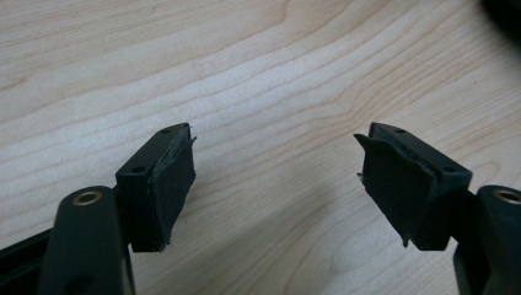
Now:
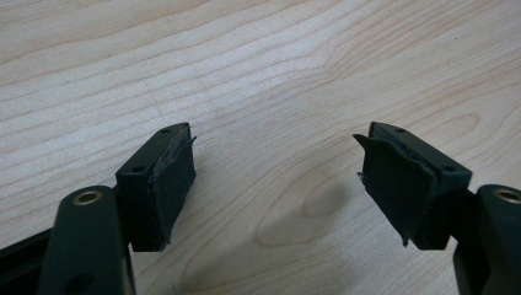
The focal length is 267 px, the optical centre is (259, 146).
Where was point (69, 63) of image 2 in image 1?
[97, 111]
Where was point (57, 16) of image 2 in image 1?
[84, 61]
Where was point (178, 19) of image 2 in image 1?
[204, 63]
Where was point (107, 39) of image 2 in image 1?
[134, 85]
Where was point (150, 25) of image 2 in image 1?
[176, 69]
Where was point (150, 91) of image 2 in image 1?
hidden
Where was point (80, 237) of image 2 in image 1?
on the gripper
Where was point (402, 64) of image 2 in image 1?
[423, 110]
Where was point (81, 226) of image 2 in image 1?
on the gripper
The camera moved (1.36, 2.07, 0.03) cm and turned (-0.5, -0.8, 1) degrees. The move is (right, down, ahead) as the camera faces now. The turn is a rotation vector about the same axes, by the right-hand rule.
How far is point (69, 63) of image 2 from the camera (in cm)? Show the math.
In image 1: (97, 111)
Lens distortion: small
Corrected for the turn = (97, 111) rotated by (0.5, 0.8, -1) degrees = (101, 112)
Disparity in y = 112 - 63 = 49 px
Pixels from centre = 112 - 146 = -34 px
Depth = (focal length * move down - pixels from centre * move ahead) / disparity = (267 * 2.07 - (-34) * 0.03) / 49 = (552.69 - (-1.02)) / 49 = 553.71 / 49 = 11.3 cm
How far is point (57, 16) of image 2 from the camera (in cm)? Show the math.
In image 1: (84, 61)
Lens distortion: small
Corrected for the turn = (84, 61) rotated by (0.5, 0.8, -1) degrees = (87, 62)
Disparity in y = 62 - 16 = 46 px
Pixels from centre = 62 - 146 = -84 px
Depth = (focal length * move down - pixels from centre * move ahead) / disparity = (267 * 2.07 - (-84) * 0.03) / 46 = (552.69 - (-2.52)) / 46 = 555.21 / 46 = 12.1 cm
